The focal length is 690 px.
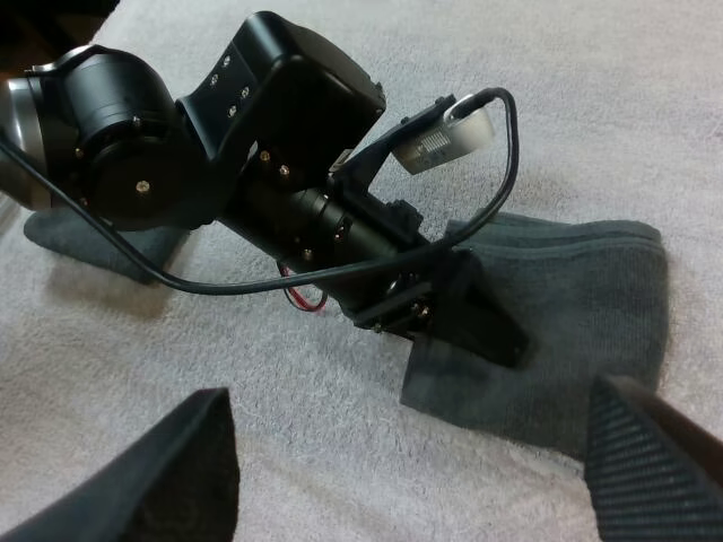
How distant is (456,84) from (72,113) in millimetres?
345

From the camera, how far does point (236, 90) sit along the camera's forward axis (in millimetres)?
281

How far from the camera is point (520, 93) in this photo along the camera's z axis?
0.526m

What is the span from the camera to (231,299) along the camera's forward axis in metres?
0.530

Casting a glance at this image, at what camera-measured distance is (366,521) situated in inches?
16.57

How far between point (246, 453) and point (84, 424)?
144mm

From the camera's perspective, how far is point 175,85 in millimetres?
670

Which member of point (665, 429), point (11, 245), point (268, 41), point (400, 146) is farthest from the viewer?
point (11, 245)

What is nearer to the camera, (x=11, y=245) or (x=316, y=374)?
(x=316, y=374)

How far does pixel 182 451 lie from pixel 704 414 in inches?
14.30

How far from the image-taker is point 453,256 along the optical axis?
1.155ft

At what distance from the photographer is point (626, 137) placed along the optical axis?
0.480 meters

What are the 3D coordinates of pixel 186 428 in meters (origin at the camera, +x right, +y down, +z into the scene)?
(-0.027, 0.022, 0.101)

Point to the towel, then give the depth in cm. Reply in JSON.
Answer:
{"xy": [576, 328], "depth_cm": 42.8}

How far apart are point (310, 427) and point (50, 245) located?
30.5 centimetres

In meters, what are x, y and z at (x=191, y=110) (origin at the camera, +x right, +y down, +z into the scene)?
(-0.078, -0.076, 0.305)

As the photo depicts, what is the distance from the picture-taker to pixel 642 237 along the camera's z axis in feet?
1.434

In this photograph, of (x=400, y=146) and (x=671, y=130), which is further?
(x=671, y=130)
